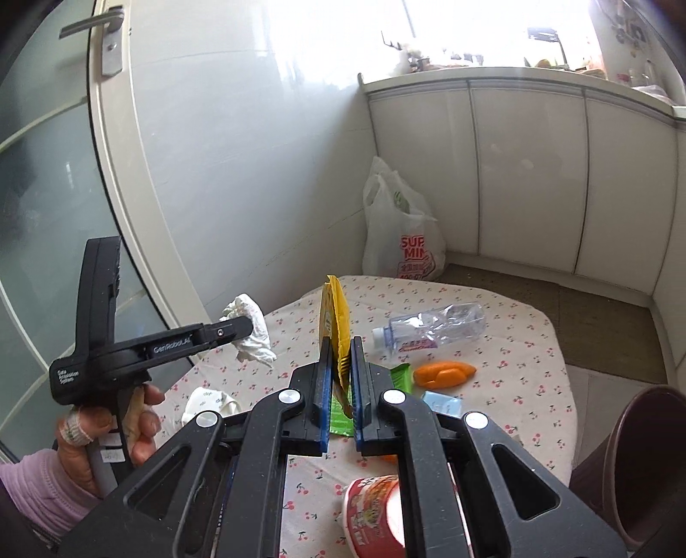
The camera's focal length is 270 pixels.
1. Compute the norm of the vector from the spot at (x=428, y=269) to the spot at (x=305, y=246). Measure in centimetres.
about 44.0 cm
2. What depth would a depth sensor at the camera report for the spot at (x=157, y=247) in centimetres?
about 36.3 cm
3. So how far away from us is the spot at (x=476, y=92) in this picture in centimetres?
about 60.9 cm
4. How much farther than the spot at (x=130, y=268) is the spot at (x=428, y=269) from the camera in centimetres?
about 57.3 cm
